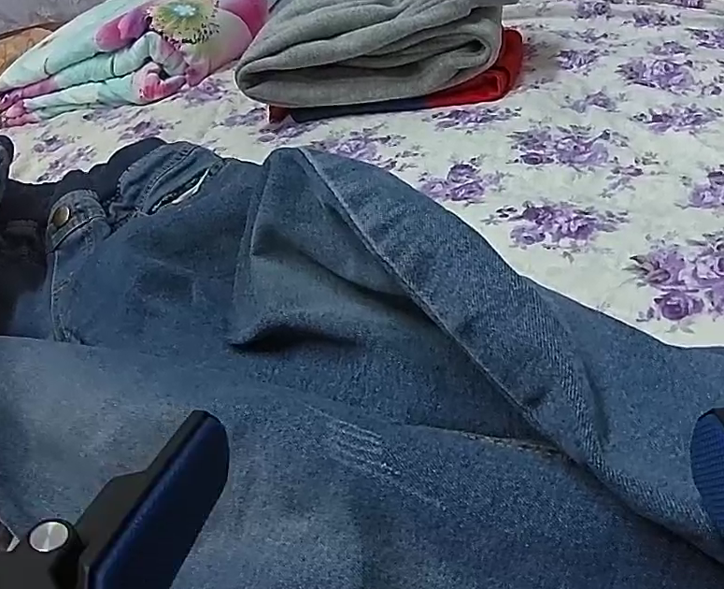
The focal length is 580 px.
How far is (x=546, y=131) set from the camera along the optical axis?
36.7cm

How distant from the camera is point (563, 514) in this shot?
0.13 m

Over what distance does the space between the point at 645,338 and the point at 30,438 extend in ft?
0.72

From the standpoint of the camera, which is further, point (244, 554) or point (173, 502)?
point (244, 554)

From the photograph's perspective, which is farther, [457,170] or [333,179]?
[457,170]

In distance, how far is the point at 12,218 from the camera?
364 millimetres

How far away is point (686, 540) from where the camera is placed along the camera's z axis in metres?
0.12

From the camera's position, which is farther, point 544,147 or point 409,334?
point 544,147

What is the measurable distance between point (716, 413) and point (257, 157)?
1.297ft

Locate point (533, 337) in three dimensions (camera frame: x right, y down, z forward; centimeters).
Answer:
(4.1, 1.1, 13.5)

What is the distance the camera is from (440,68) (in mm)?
420

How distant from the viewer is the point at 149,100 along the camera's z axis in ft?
1.99

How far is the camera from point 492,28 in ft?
1.34

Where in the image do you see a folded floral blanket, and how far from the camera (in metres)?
(149, 29), 0.579 metres

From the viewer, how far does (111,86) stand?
0.63 m

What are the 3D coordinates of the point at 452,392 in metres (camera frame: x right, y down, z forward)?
(0.029, 0.032, 0.185)

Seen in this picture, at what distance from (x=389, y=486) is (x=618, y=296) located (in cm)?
13.8

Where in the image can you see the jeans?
(364, 440)

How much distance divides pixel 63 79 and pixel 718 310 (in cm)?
77.6
